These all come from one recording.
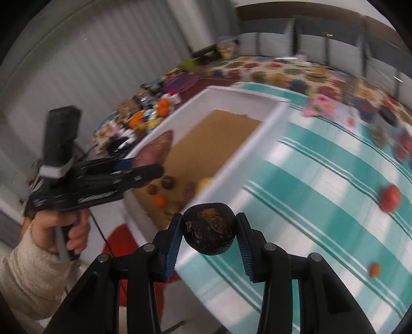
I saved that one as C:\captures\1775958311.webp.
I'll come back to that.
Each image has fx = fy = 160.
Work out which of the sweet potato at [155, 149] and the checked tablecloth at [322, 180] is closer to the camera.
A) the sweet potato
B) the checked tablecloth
A

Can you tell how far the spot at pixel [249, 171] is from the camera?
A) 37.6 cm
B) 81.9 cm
A

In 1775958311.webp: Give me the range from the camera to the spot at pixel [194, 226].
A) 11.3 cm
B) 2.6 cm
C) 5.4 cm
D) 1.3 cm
A

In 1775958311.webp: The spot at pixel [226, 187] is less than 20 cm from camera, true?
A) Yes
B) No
B

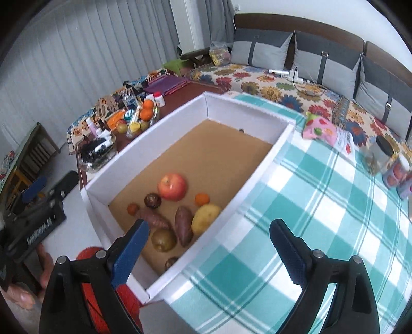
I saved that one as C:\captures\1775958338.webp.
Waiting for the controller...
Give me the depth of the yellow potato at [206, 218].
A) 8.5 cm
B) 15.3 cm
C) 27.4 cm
C

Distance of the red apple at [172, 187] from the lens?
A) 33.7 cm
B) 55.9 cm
A

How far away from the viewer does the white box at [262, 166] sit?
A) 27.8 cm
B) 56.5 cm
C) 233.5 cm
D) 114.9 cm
A

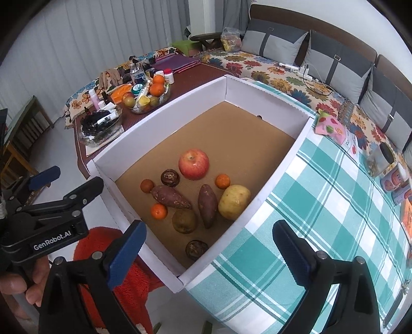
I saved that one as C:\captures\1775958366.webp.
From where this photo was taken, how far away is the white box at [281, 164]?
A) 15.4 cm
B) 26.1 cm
B

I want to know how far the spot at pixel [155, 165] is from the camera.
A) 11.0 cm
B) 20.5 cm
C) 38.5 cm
C

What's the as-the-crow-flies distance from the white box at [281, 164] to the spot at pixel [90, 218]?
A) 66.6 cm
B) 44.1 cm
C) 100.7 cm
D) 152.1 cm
D

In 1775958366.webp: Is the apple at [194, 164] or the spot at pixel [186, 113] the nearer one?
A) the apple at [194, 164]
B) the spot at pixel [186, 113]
A

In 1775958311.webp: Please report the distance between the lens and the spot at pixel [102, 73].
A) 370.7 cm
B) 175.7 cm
B

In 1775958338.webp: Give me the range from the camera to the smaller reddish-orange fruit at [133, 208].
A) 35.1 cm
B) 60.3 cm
A

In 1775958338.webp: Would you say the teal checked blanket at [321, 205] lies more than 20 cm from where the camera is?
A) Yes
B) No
A

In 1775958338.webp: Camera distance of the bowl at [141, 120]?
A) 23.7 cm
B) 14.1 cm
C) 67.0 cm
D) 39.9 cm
C

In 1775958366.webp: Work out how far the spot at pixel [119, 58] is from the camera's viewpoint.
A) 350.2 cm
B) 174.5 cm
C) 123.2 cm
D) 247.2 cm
B

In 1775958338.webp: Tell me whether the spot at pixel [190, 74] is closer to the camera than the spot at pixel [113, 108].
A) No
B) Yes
A

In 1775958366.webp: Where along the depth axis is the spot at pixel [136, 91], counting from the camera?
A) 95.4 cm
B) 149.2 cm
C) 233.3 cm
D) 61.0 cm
D

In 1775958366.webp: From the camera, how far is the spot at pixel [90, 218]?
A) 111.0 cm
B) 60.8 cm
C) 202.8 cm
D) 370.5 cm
A

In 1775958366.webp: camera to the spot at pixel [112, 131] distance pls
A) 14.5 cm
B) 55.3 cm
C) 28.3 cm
B

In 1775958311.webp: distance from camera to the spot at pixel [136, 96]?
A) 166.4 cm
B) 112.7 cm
B

